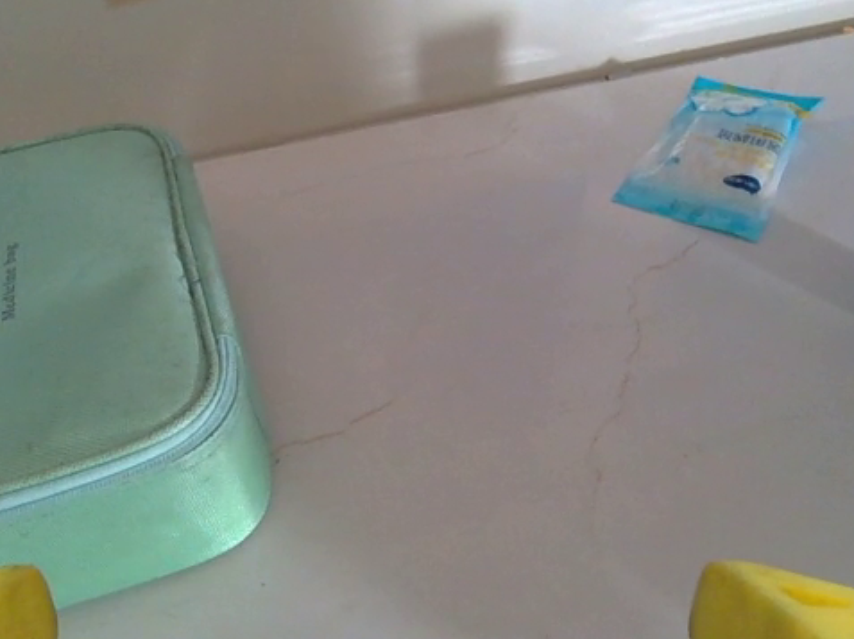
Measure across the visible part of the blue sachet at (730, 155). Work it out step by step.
Physical span ≈ 8.8 cm
Opposite edges: (667, 128), (782, 179)
Span in pixels = sqrt((782 - 667)^2 + (179 - 128)^2) = 126 px
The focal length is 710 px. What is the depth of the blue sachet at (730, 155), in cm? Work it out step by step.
Distance from the camera = focal length * physical span / span in pixels = 710 * 8.8 / 126 = 49.6 cm
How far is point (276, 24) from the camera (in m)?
0.537
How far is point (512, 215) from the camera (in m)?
0.474
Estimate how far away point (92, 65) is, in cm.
52.1
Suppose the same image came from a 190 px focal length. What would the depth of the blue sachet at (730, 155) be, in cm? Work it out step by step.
Distance from the camera = focal length * physical span / span in pixels = 190 * 8.8 / 126 = 13.3 cm
